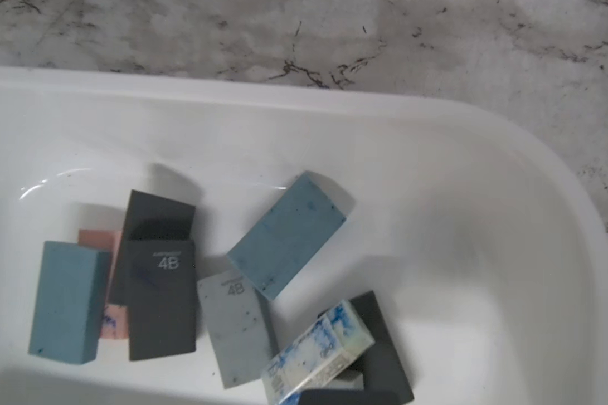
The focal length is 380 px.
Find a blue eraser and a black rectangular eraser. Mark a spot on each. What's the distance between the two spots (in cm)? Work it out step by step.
Blue eraser: pixel (299, 224), depth ~ 15.0 cm
Black rectangular eraser: pixel (161, 270), depth ~ 15.1 cm
Difference in the image plane ~ 5.8 cm
Depth difference = 15.1 - 15.0 = 0.1 cm
Total distance = sqrt(difference in the image plane**2 + depth difference**2) = sqrt(5.8**2 + 0.1**2) = 5.8 cm
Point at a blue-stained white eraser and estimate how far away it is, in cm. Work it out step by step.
Location: (336, 340)
Opposite edges: (268, 399), (359, 319)
Size in the image = sqrt((359 - 268)**2 + (399 - 319)**2) = 121 px
Physical size ~ 4.6 cm
Distance from the camera = focal length * physical size / size in the image = 380 * 4.6 / 121 = 14.4 cm
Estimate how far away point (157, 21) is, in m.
0.174
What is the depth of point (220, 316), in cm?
15.6
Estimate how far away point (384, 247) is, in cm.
15.9
